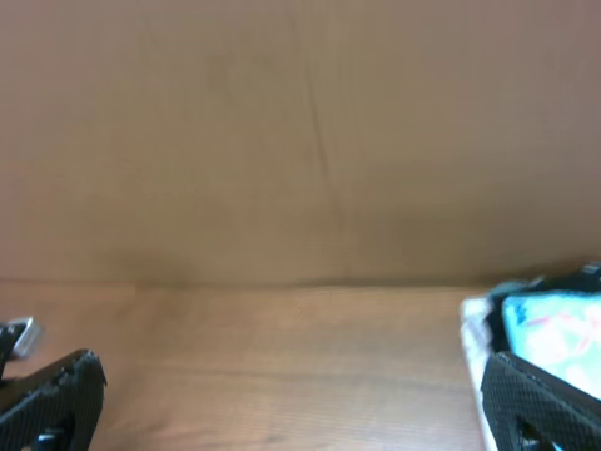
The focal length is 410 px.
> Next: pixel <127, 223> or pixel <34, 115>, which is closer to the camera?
pixel <34, 115>
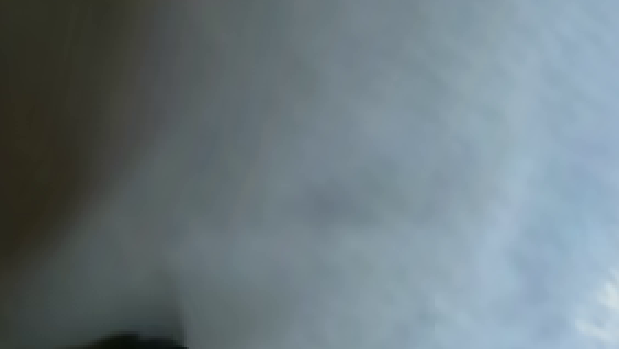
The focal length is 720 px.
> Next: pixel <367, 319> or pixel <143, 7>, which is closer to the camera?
pixel <143, 7>
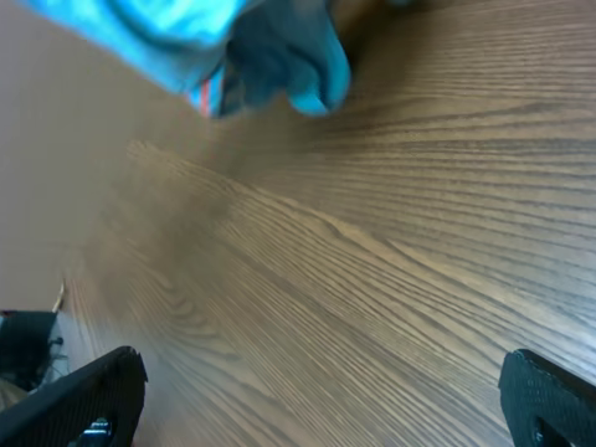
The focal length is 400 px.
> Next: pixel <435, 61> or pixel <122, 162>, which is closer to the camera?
pixel <435, 61>
